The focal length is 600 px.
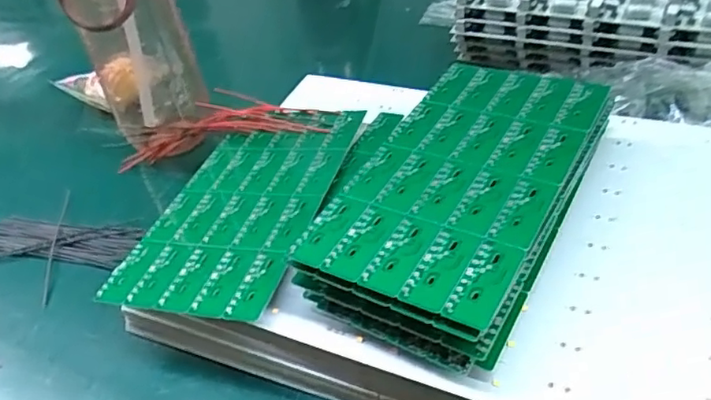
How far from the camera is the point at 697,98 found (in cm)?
42.5

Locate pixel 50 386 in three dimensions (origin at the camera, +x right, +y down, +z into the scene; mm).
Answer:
(-169, 104, 332)

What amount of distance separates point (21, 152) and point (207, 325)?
13.01 inches

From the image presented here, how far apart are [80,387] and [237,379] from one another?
0.288 ft

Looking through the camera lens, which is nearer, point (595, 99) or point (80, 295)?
point (595, 99)

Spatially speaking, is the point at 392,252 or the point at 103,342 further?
the point at 103,342

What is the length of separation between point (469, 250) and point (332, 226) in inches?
2.69

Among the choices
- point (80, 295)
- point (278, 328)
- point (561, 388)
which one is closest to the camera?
point (561, 388)

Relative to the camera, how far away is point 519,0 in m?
0.492

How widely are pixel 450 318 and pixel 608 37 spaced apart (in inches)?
12.46

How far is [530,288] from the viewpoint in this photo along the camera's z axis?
284mm

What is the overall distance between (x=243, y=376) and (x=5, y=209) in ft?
0.872

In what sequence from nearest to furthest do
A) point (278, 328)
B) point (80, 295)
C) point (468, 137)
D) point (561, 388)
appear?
point (561, 388)
point (278, 328)
point (468, 137)
point (80, 295)

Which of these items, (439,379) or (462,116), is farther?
(462,116)

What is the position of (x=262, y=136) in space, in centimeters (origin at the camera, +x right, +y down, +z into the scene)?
(-6.5, -4.5, 42.1)

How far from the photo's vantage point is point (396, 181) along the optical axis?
12.31 inches

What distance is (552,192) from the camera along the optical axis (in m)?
0.289

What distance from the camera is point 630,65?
0.444 metres

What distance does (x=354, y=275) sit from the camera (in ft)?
0.873

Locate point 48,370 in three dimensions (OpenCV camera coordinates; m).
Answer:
(-0.174, 0.097, 0.339)

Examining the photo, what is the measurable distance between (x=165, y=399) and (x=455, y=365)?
0.512ft

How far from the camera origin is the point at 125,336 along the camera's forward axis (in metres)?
0.351

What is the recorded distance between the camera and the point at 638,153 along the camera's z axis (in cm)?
36.7
